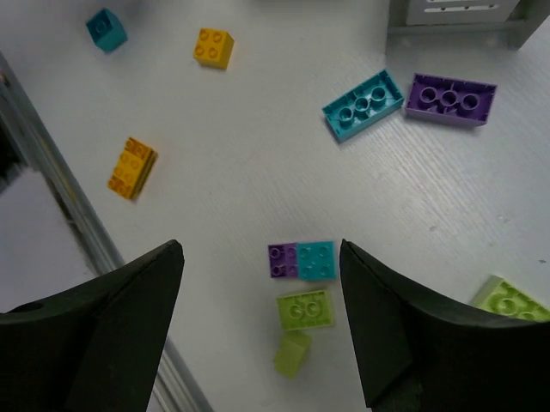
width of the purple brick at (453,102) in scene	0.036 metres
